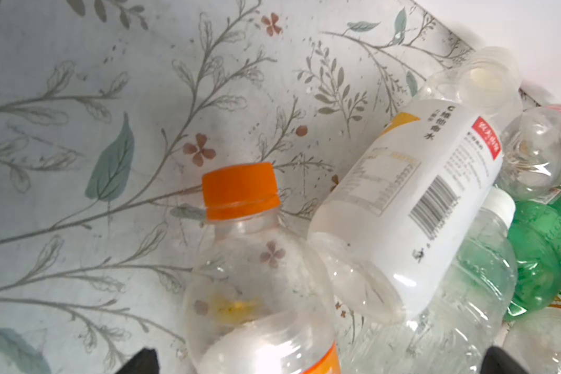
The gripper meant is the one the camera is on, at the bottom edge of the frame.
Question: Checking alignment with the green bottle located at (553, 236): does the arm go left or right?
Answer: right

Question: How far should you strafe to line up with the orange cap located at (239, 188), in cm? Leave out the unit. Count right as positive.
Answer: -2.9

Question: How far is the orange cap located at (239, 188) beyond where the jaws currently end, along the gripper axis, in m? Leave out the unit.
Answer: 0.058

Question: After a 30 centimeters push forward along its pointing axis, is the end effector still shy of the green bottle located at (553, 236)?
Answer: no

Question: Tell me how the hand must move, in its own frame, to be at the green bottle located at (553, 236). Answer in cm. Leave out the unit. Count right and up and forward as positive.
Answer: [16.9, -6.5, 14.0]

